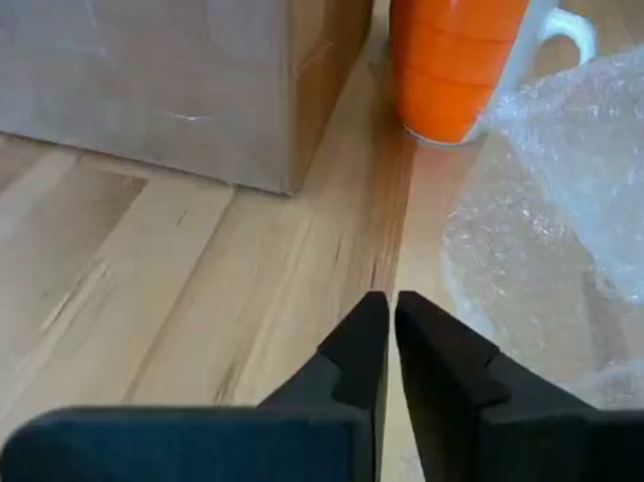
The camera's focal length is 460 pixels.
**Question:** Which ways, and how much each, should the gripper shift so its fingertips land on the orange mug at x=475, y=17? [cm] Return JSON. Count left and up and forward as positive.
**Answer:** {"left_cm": -5.0, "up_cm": 7.7, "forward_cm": 14.8}

